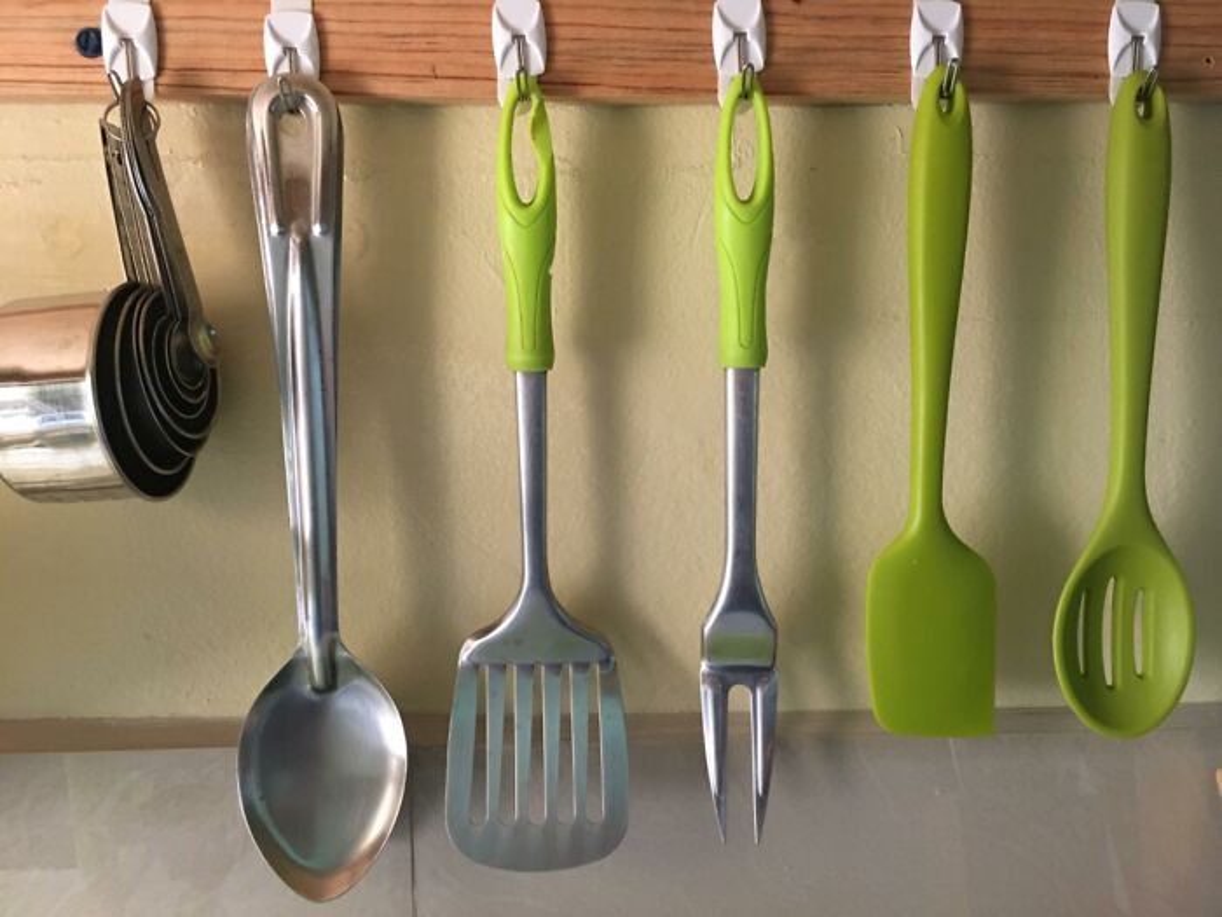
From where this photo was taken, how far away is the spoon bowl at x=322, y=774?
79.9 centimeters
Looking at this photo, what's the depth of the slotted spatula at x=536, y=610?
79.4 centimeters
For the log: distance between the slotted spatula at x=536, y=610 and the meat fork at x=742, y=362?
13.5 centimeters
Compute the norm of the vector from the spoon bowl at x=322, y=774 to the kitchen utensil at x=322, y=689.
3.6 centimeters
